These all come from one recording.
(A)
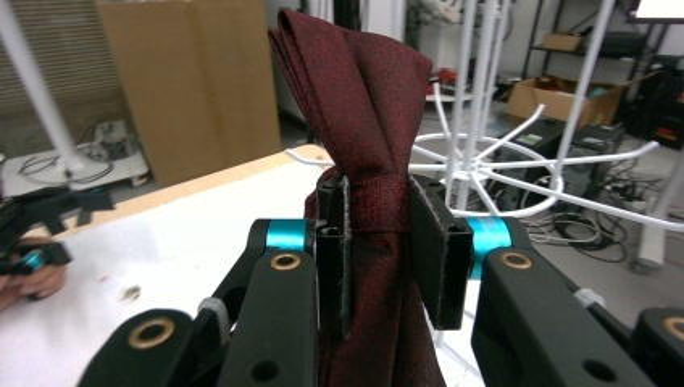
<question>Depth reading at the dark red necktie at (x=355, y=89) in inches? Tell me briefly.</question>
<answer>4.1 inches.</answer>
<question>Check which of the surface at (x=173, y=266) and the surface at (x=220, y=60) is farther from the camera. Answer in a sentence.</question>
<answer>The surface at (x=220, y=60) is deeper.</answer>
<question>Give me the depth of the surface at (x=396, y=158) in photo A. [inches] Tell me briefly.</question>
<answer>4.3 inches.</answer>
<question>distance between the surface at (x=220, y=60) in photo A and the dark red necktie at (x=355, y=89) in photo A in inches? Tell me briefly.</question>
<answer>78.2 inches</answer>
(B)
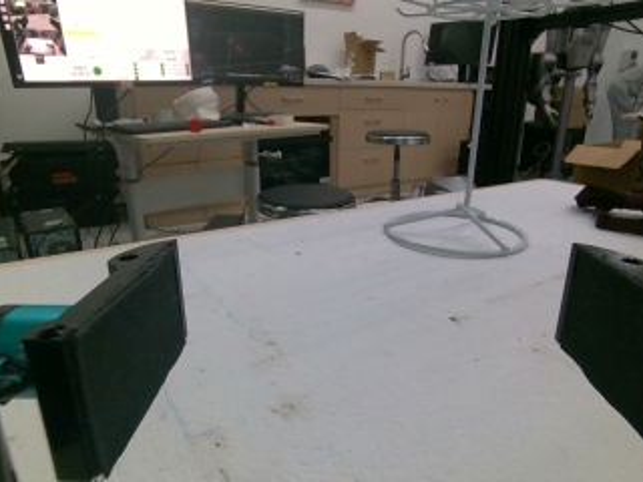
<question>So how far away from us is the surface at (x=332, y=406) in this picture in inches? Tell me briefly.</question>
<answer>8.2 inches from the camera.</answer>
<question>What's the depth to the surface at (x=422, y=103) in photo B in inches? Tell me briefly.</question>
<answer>Estimated at 110.3 inches.</answer>
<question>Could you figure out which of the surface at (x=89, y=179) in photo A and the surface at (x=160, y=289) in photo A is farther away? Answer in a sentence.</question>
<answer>The more distant is the surface at (x=89, y=179) in photo A.</answer>
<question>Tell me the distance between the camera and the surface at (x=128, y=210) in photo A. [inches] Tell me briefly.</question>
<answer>About 22.5 inches.</answer>
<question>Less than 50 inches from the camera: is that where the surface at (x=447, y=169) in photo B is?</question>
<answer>no</answer>
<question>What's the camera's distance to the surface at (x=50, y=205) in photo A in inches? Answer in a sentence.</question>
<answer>I'd estimate 15.1 inches.</answer>
